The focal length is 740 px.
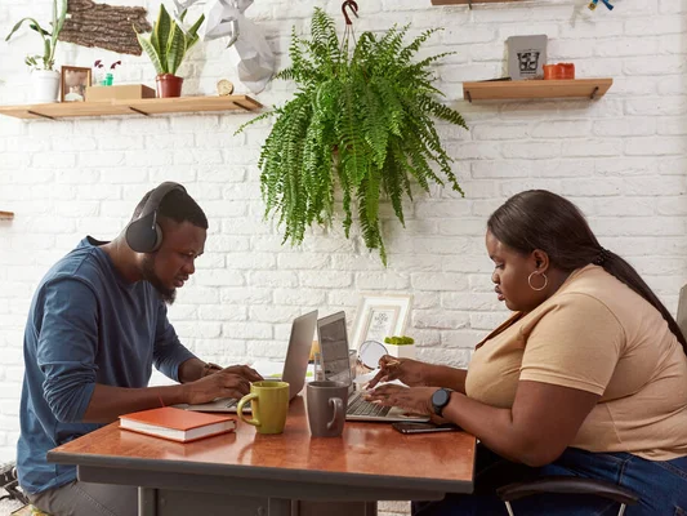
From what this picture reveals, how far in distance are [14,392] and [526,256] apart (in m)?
2.57

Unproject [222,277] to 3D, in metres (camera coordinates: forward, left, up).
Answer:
(3.10, 0.51, -0.08)

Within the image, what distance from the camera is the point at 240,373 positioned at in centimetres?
175

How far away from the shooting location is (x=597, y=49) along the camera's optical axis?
2.76 meters

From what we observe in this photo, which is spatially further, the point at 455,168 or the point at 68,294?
the point at 455,168

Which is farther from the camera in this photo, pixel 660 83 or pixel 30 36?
pixel 30 36

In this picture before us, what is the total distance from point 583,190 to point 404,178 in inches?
26.6

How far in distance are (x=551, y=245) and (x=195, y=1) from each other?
6.23ft

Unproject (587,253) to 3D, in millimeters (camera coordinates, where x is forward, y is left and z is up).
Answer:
(1669, -548, 10)

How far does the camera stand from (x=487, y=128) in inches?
112

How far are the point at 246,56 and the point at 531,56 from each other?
109cm

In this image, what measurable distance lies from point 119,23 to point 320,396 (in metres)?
2.35

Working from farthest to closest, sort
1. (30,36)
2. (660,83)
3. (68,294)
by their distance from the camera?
(30,36) → (660,83) → (68,294)

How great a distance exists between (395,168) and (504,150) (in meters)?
0.45

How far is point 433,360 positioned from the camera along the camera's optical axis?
2906 millimetres

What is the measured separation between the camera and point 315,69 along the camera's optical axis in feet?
9.30

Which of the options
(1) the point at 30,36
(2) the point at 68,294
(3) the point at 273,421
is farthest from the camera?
(1) the point at 30,36

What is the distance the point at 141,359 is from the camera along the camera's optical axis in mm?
1992

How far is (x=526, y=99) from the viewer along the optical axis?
2.82 metres

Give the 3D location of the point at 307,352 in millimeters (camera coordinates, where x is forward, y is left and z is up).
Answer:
(1874, 92, -241)

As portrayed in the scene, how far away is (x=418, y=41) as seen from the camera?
9.07 ft

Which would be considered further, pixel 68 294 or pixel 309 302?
pixel 309 302

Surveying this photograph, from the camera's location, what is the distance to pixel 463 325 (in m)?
2.88
